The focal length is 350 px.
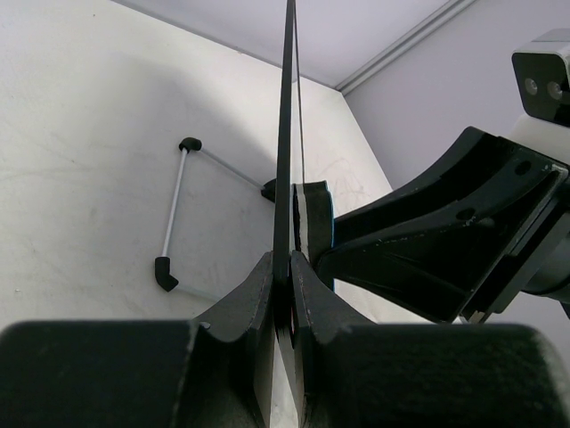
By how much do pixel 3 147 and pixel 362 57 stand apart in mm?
771

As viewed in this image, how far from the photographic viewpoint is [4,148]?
21.1cm

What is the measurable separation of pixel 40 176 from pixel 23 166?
10mm

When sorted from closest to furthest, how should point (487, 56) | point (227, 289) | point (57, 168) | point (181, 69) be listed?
point (57, 168), point (227, 289), point (181, 69), point (487, 56)

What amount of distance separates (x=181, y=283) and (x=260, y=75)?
39.0cm

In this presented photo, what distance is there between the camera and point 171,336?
0.108 feet

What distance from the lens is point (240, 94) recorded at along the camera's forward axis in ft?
1.53

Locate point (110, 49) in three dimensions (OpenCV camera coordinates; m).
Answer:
(-0.162, -0.155, 0.316)

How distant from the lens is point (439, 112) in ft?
2.60

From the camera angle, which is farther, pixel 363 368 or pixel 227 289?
pixel 227 289

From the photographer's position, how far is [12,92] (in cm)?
22.9

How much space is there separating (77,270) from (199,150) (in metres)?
0.17

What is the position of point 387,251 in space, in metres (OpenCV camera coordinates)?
(0.054, 0.017, 0.186)

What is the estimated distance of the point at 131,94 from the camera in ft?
1.02

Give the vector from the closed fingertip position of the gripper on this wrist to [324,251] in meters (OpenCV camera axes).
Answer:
(0.022, 0.000, 0.041)

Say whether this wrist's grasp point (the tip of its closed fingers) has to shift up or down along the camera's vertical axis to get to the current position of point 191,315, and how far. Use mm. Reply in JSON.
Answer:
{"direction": "down", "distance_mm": 54}

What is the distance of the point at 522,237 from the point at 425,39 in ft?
2.57

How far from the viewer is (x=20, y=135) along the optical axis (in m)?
0.22

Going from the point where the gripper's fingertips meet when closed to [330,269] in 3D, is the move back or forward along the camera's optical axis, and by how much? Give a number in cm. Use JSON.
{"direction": "forward", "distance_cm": 4.3}

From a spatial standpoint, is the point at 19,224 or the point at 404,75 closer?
the point at 19,224

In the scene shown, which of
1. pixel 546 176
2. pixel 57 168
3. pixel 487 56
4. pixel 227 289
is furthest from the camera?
pixel 487 56

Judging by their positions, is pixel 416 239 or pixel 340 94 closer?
pixel 416 239

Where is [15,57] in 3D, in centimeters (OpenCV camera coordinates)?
(-19.0, -11.3, 24.2)

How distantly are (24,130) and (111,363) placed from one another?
25.7cm

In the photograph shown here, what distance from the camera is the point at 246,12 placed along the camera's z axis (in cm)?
48.9

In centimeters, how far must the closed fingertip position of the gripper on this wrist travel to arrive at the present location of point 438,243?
8.7

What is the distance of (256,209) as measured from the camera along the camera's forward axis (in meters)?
0.38
